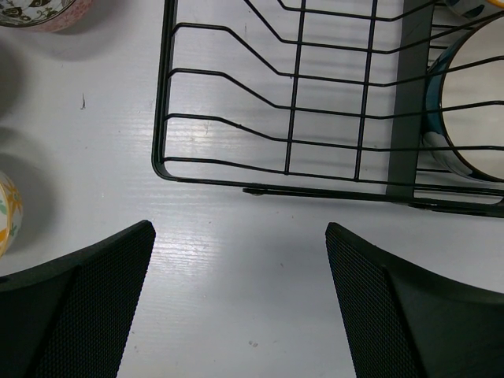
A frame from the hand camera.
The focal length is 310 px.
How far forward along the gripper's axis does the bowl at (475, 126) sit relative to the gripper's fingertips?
Approximately 85 millimeters

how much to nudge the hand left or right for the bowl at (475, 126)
156 millimeters to the right

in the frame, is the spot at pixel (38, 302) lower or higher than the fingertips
Lower

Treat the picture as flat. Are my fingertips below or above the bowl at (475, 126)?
Below

